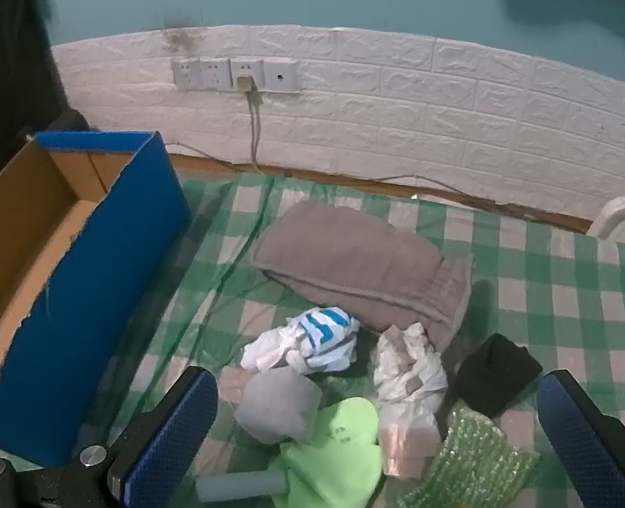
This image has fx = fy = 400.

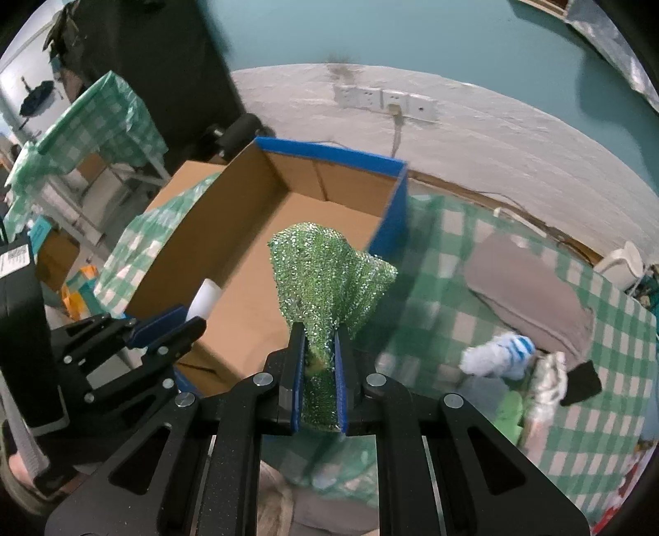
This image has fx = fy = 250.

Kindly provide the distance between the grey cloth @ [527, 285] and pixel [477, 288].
approx. 6.9cm
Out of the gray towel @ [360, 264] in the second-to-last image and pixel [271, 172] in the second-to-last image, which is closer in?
the gray towel @ [360, 264] in the second-to-last image
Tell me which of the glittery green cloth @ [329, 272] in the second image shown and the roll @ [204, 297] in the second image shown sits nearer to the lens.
the glittery green cloth
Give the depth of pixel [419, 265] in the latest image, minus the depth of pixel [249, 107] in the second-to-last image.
-62.1cm
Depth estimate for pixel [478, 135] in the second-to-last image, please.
approx. 77.6cm
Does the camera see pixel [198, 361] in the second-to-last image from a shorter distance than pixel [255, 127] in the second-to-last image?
yep
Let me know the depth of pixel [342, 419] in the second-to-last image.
approx. 29.6cm
